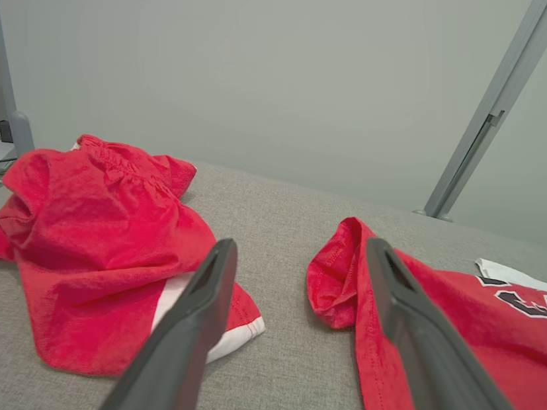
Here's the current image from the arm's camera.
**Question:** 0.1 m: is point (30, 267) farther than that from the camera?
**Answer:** yes

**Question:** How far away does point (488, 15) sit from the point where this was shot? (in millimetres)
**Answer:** 525 mm

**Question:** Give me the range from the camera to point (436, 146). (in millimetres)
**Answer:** 659 mm

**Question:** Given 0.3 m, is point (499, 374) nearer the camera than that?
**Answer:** yes

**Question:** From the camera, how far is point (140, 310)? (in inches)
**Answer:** 8.3 in

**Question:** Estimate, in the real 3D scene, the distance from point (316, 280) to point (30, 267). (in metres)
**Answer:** 0.200 m

